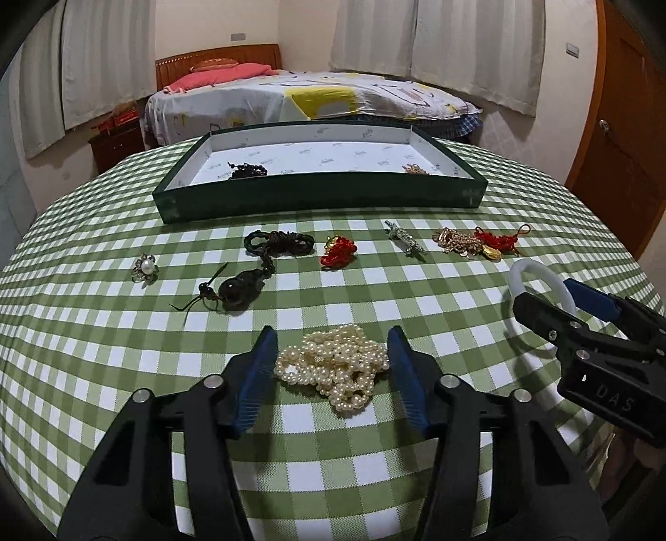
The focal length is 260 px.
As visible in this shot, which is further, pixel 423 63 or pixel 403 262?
pixel 423 63

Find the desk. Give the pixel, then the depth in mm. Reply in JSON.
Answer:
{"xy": [125, 333], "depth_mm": 124}

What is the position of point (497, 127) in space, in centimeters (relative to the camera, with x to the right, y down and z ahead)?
(108.0, -93.1, 124.2)

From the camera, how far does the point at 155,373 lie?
0.359 ft

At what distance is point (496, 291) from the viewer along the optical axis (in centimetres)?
16.5

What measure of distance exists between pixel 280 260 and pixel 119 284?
137mm

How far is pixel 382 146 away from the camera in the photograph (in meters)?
0.367

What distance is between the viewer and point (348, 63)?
1.621 m

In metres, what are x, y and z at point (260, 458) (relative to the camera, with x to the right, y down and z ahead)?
(-0.032, 0.084, 0.087)

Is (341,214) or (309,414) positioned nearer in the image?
(309,414)

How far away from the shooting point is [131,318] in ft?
0.432

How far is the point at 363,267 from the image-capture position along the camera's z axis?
17.7 cm

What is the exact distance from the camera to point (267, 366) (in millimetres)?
100

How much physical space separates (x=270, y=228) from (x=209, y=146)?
0.803 feet

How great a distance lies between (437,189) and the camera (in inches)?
8.91

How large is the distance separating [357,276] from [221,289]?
0.088 meters

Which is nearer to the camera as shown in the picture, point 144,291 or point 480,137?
point 144,291

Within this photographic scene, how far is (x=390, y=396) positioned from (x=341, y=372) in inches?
1.14
